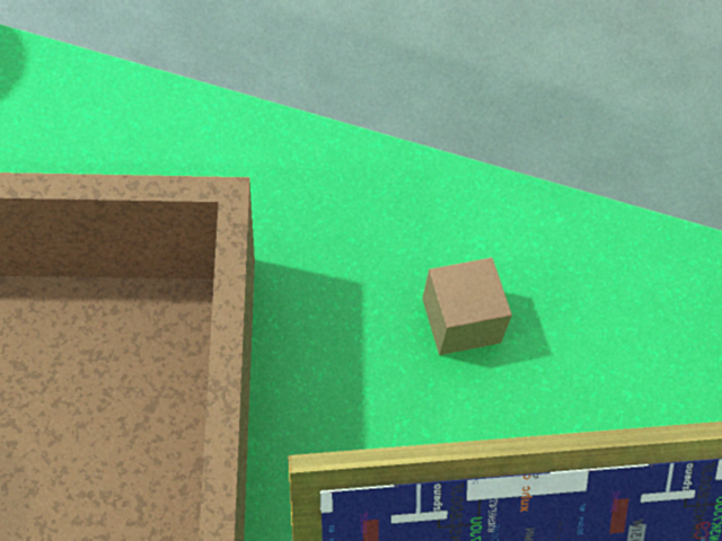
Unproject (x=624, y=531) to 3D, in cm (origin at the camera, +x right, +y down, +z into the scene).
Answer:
(8.5, 8.4, 35.9)

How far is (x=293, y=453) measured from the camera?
0.509 meters

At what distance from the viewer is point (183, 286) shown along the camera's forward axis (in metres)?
0.543

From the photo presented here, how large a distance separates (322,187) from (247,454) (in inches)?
5.89

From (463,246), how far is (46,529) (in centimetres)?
24.2

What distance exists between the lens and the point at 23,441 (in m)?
0.502

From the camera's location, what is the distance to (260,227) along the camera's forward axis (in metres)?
0.565

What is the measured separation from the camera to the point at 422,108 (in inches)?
38.42

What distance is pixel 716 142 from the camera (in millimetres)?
897

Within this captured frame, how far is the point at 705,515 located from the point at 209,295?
0.268 m

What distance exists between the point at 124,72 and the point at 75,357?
172 millimetres

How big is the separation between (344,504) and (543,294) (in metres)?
0.244

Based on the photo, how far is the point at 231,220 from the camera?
0.479 m

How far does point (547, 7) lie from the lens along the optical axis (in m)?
0.827

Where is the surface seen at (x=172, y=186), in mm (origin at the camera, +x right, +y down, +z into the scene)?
(-83, -37, 486)

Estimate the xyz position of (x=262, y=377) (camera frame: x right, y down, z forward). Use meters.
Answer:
(-0.047, 0.051, 0.526)

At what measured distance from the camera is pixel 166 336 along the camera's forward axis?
1.739ft
